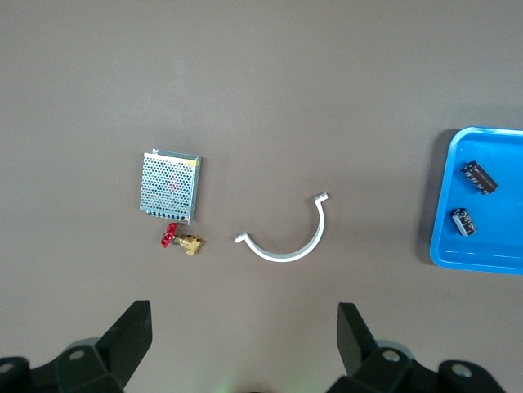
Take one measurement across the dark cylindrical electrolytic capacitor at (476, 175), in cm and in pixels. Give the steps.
True size ≈ 6.9 cm
Edges: (465, 164), (493, 192)
Size in the image = √((493 − 465)² + (192 − 164)²) = 40 px
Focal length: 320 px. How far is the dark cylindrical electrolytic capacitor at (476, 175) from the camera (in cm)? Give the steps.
Depth = focal length × true size / size in the image = 320 × 6.9 / 40 = 55.2 cm
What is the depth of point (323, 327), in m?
0.669
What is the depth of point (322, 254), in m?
0.639
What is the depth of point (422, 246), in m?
0.624
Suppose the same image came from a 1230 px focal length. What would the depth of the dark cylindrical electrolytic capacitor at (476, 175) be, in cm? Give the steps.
Depth = focal length × true size / size in the image = 1230 × 6.9 / 40 = 212.2 cm
